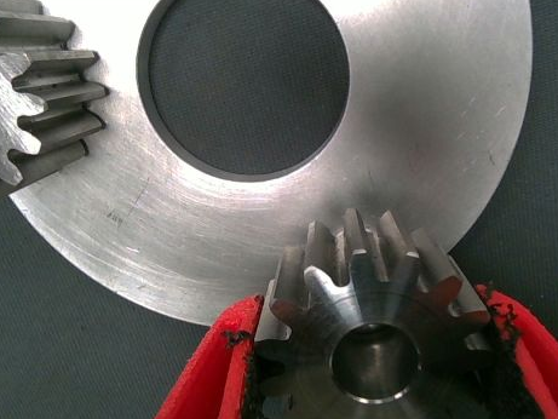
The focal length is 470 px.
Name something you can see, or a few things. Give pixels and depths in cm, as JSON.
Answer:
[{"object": "smaller gear", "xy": [372, 349], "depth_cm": 8.3}]

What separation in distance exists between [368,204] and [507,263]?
46 millimetres

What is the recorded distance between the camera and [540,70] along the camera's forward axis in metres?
0.111

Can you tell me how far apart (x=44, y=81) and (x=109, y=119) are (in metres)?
0.020

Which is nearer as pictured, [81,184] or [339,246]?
[339,246]

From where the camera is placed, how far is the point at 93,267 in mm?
132

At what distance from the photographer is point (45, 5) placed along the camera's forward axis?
0.111 meters

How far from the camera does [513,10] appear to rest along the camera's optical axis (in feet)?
0.338

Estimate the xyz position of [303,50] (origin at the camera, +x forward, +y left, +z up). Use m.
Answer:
(0.115, -0.006, 0.040)

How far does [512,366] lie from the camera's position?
0.070m

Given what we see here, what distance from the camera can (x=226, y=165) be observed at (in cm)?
12.5

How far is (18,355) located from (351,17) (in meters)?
0.137

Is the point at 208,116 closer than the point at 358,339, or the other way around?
the point at 358,339

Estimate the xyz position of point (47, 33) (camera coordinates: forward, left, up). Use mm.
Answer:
(103, 50, 38)

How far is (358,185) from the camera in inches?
4.68

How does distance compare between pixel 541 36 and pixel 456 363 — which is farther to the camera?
pixel 541 36

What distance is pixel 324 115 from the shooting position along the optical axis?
11.8 centimetres

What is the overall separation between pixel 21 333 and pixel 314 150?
10.3cm
